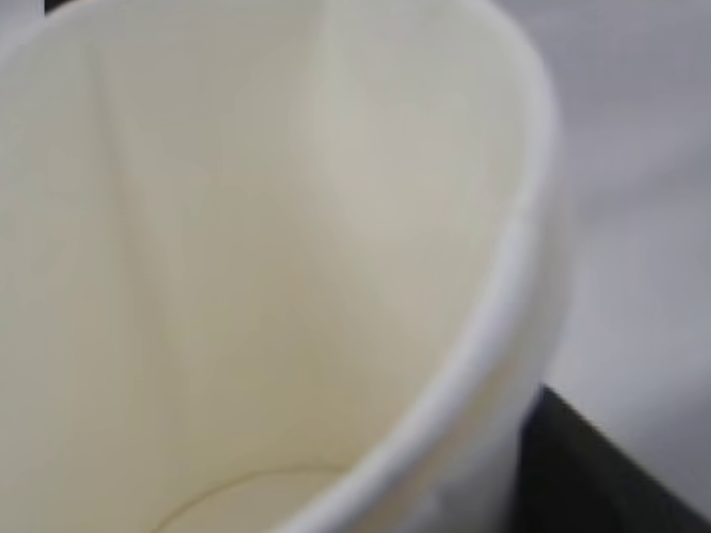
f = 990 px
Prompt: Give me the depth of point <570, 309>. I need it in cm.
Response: 24.1

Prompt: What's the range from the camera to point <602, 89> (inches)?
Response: 11.7

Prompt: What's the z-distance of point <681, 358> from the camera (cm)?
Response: 22.7

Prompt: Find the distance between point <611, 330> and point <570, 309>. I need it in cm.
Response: 1.0

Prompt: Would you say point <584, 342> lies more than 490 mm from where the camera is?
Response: no

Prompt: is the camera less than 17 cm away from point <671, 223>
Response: no

